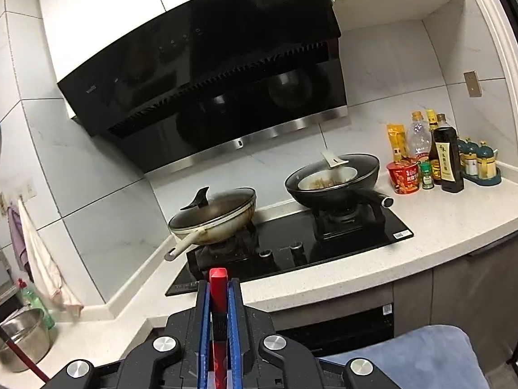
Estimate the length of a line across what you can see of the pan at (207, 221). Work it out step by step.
Physical size ≈ 29.5 cm
Opposite edges: (170, 230), (255, 197)
Size in pixels = √((255 - 170)² + (230 - 197)²) = 91 px
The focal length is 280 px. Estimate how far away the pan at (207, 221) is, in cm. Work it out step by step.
Distance from the camera = focal length × physical size / size in pixels = 280 × 29.5 / 91 = 90.8 cm
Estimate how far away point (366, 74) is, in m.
0.90
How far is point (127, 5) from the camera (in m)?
0.64
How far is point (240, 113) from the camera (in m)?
0.96
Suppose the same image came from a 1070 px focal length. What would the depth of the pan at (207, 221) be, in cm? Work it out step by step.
Distance from the camera = focal length × physical size / size in pixels = 1070 × 29.5 / 91 = 346.9 cm
